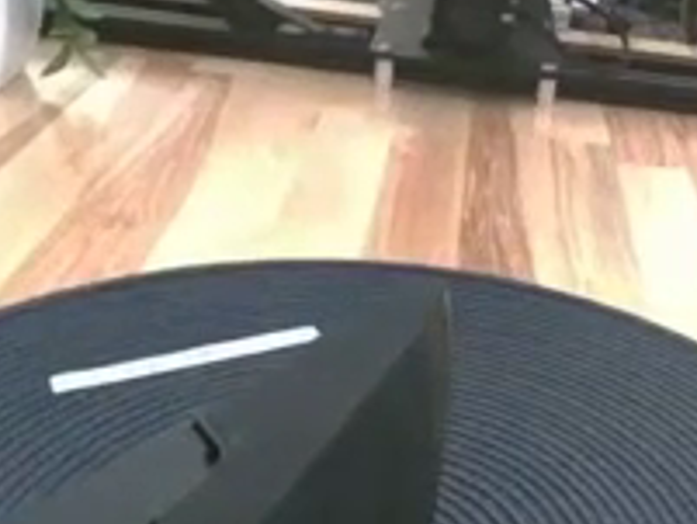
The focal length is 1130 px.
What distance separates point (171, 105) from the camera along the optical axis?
662mm

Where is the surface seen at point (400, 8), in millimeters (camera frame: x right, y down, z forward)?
(36, -174, 773)

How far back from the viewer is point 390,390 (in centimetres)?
8.6

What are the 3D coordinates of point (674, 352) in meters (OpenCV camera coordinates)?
(0.133, 0.038, 0.453)

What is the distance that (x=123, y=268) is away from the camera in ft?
1.628

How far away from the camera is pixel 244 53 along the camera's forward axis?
2.442 ft

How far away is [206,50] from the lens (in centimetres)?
74.6

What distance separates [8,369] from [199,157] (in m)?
0.203

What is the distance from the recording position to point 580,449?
0.394 metres

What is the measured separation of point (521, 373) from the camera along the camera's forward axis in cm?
43.6

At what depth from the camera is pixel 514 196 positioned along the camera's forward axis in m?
0.588

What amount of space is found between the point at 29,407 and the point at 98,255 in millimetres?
112

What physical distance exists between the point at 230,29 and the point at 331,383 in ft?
2.225

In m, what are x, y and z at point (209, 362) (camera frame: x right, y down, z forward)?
(-0.047, 0.035, 0.433)

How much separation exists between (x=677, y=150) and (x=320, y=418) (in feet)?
2.044

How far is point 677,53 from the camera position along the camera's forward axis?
2.553ft
